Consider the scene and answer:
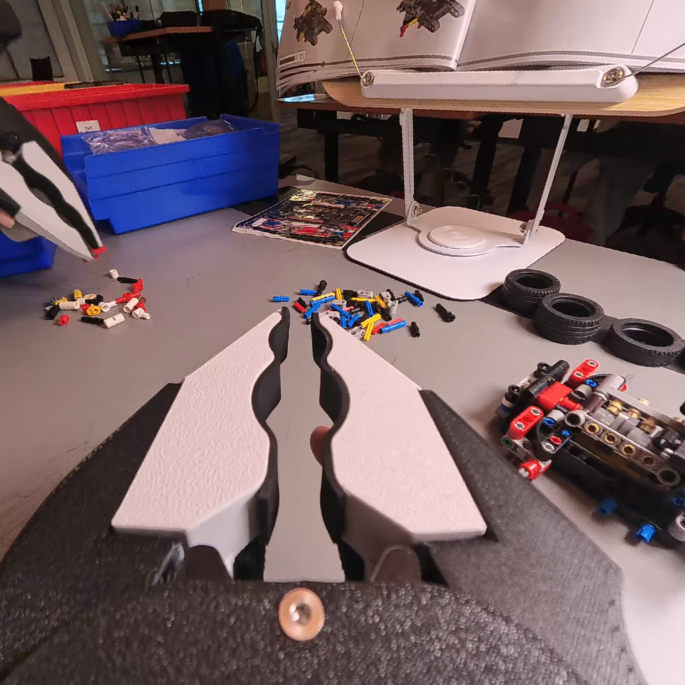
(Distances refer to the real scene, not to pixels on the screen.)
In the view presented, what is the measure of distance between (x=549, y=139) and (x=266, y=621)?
1.79 m

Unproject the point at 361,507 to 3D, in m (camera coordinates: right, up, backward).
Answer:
(0.003, -0.030, -0.068)

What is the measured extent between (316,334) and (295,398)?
0.14 m

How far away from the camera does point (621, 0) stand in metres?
0.28

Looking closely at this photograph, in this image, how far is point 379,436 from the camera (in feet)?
0.27

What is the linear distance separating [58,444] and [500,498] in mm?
260

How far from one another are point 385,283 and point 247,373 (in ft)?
1.01

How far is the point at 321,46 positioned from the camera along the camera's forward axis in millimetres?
396

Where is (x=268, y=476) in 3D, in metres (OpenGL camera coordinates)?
(-0.015, -0.026, -0.071)

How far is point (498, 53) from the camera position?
0.31 meters

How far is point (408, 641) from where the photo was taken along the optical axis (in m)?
0.05

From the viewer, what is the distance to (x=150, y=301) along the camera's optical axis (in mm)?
359

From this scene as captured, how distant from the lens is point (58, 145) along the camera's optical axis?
2.155 feet

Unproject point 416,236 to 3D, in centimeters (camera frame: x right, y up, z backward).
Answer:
(8.5, 12.9, -47.9)

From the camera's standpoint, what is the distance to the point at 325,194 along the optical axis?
62.6cm

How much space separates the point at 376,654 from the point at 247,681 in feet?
0.05

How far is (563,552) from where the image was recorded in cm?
6.4

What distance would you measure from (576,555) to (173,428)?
0.08 metres
